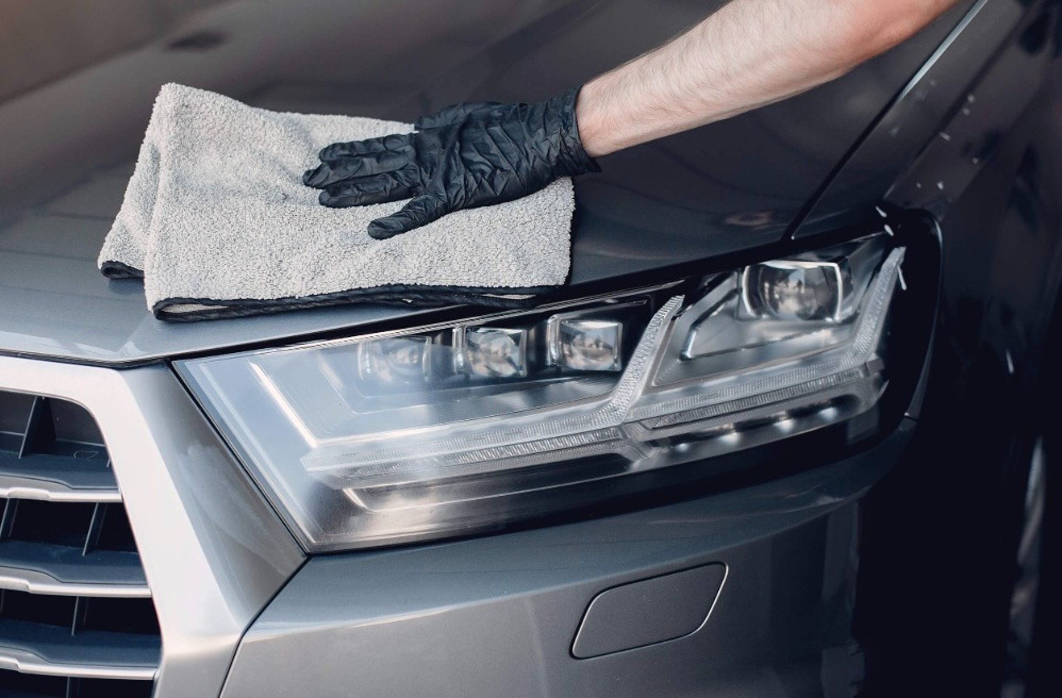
(1) How far are the headlight lens at (548, 394) and the gray microfiber towel at (293, 243) from each other? No need to be exact.
Solution: about 23 centimetres
(2) Could you tell me how far apart the black nitrile glove at (456, 161) and the surface at (592, 426) really are? No need to be exact.
Solution: about 28 centimetres
(3) Depth reading at the black nitrile glove at (456, 161)? No need to be exact.
Solution: about 131 centimetres
(4) How much is the distance from the surface at (151, 489) to the surface at (511, 27)? No need to be exact.
Solution: about 54 centimetres
(5) Find the distance between the headlight lens at (548, 394) and the camera. No need to be exact.
Solution: about 115 centimetres
(6) Need depth of the gray microfiber towel at (293, 243) from the camera. No need to be exact.
Solution: about 121 centimetres
